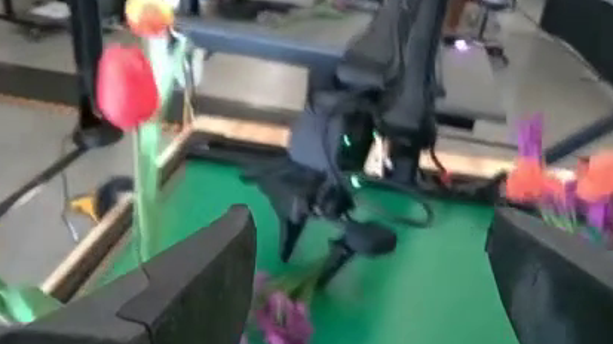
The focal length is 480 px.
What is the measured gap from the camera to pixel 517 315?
9.3 cm

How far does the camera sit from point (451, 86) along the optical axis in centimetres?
112.3

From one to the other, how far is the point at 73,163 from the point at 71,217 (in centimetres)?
42.9

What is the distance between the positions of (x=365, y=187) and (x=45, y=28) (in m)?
3.854

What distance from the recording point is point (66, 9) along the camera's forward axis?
3.952 m

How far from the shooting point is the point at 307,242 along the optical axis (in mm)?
667

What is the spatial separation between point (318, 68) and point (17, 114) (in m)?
2.297

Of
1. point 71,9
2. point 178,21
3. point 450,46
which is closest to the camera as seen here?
point 178,21

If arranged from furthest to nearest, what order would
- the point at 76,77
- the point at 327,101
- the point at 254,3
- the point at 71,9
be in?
1. the point at 76,77
2. the point at 71,9
3. the point at 254,3
4. the point at 327,101

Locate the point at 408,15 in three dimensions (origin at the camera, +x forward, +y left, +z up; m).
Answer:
(0.554, -0.122, 0.186)

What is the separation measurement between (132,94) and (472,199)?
622 millimetres

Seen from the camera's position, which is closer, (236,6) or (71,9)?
(236,6)

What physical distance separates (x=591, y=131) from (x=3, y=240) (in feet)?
6.374

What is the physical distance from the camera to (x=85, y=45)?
229.4 centimetres

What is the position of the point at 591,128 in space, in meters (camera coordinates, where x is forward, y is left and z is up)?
(0.699, -0.432, 0.066)

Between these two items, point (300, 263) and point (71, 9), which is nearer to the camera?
point (300, 263)

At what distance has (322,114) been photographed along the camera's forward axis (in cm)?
47.6

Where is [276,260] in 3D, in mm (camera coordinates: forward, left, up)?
(631, 37, -113)

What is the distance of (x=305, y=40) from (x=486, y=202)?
0.517m

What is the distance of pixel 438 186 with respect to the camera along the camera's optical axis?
79.0 cm

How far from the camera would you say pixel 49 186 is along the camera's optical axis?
214.9 centimetres

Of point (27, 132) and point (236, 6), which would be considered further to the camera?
point (27, 132)

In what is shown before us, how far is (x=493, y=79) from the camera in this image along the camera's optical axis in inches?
47.22
